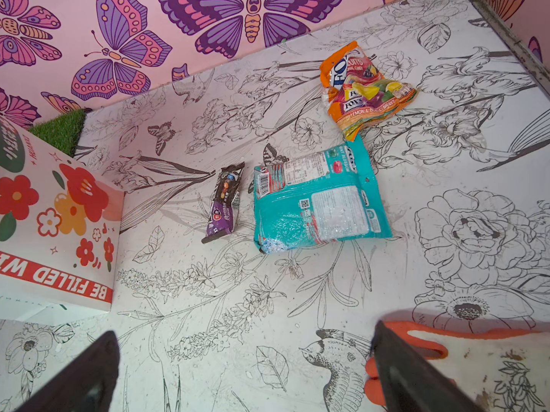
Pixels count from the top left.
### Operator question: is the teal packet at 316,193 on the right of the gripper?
Yes

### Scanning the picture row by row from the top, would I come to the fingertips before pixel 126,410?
Yes.

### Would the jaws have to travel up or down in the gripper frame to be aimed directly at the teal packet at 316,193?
In the end effector's frame, pointing straight at the teal packet at 316,193 requires the gripper to move down.

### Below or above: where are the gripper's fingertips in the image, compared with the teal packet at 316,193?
The gripper's fingertips appear below the teal packet at 316,193 in the image.

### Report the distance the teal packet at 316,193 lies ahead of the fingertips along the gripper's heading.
The fingertips would come level with the teal packet at 316,193 after a forward move of 24.1 cm.

